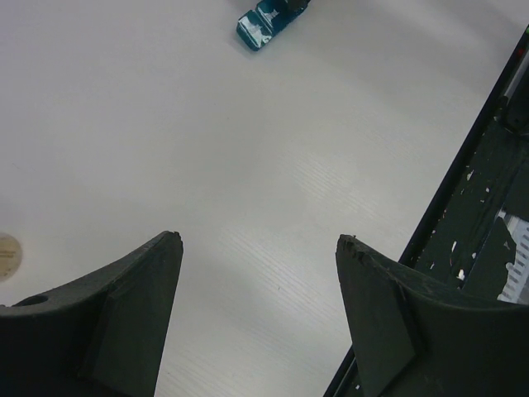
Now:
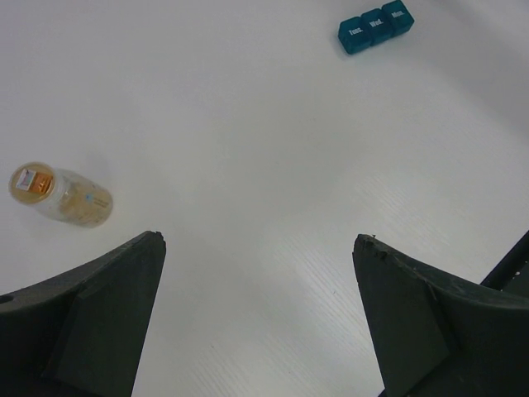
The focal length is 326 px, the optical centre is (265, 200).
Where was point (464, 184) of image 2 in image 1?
[377, 160]
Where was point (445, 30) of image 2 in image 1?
[337, 16]
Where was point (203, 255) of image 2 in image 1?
hidden
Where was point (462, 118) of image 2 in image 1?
[366, 99]
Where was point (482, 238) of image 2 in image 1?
[400, 208]
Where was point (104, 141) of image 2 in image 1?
out of view
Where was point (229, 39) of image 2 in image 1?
[122, 46]
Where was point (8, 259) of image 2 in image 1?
out of view
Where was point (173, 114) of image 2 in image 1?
[75, 138]
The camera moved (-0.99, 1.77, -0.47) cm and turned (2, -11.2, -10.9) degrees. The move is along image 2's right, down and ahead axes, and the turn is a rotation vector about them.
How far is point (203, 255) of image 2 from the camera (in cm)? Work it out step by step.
In image 1: hidden, so can't triangulate
Depth ≈ 35.5 cm
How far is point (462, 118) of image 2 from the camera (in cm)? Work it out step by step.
In image 1: (366, 99)
Lens distortion: small
Corrected for the turn = (366, 99) rotated by (-2, 11.2, 10.9) degrees = (458, 132)
Shift in y = 132 - 118 = 14 px
Pixels from centre = 132 - 200 = -68 px
Depth = (focal length * move down - pixels from centre * move ahead) / shift = (326 * 1.77 - (-68) * (-0.47)) / 14 = (577.02 - 31.96) / 14 = 545.06 / 14 = 38.9 cm
